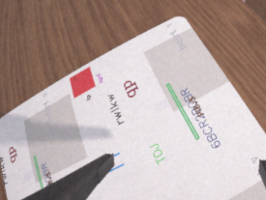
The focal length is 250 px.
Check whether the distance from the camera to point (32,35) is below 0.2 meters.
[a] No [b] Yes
a

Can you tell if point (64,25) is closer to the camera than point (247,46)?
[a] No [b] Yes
a

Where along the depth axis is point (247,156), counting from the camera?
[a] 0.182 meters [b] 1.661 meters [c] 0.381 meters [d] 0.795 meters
a

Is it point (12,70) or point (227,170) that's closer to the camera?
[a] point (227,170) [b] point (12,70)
a

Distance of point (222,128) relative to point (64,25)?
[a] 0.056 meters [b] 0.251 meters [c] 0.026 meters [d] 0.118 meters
b

